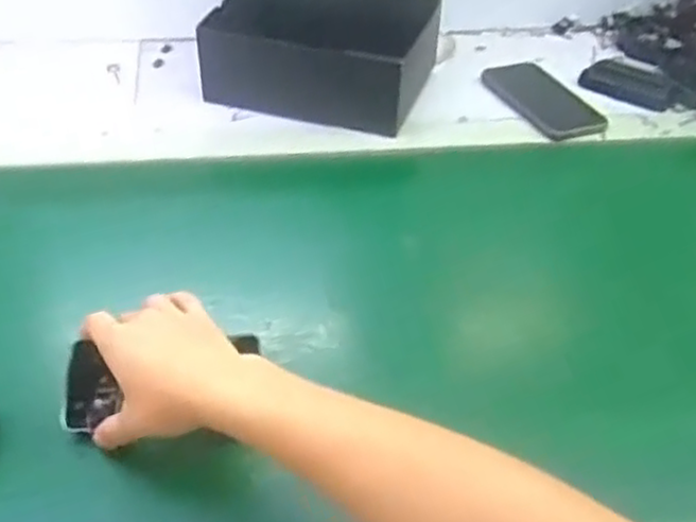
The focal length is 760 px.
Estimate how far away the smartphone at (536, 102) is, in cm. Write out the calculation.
Edge pixels: (481, 73), (606, 127)
Physical size parallel to the image plane ~ 15.7 cm
Size in pixels = sqrt((606 - 481)**2 + (127 - 73)**2) = 136 px
Distance from the camera = focal length * physical size / size in pixels = 760 * 15.7 / 136 = 87.7 cm
